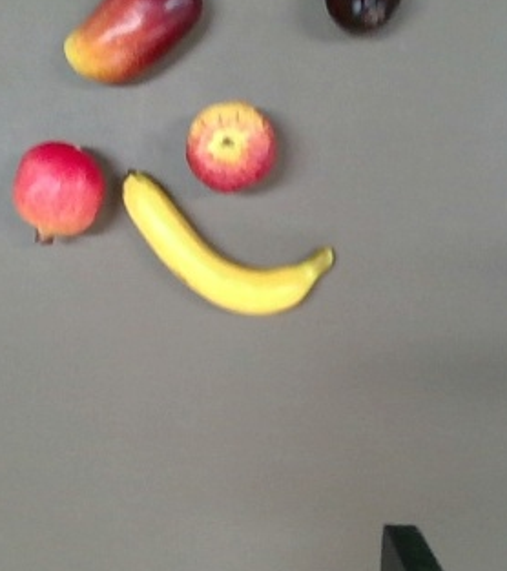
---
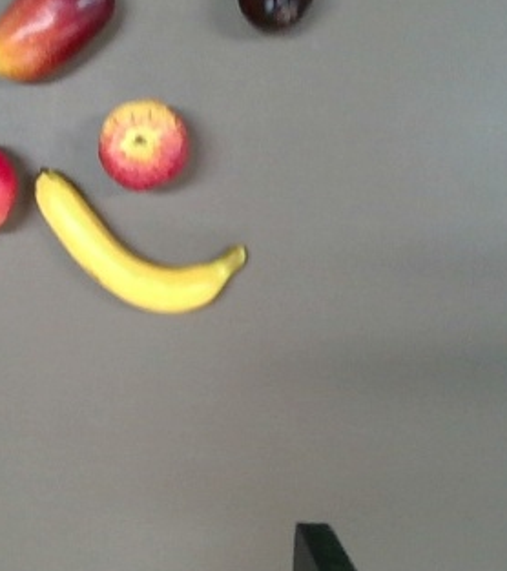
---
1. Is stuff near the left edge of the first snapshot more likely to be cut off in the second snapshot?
yes
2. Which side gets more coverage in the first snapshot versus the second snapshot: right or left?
left
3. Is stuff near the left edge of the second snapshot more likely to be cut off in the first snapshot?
no
